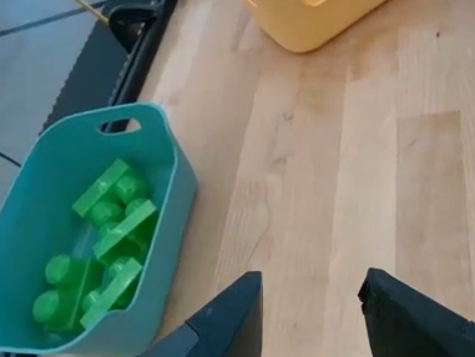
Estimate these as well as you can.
Question: the teal bin how wide
[millimeters]
Answer: 151 mm

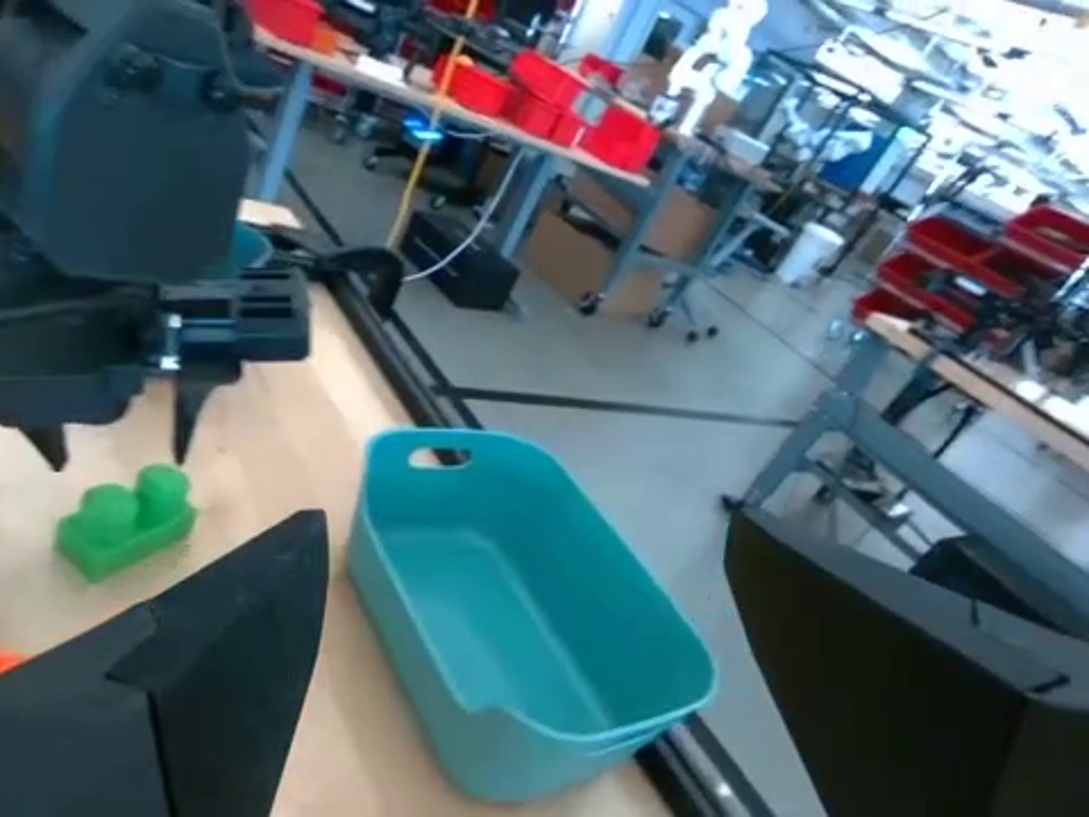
Question: the green block at pixel (128, 523) how wide
[millimeters]
Answer: 41 mm

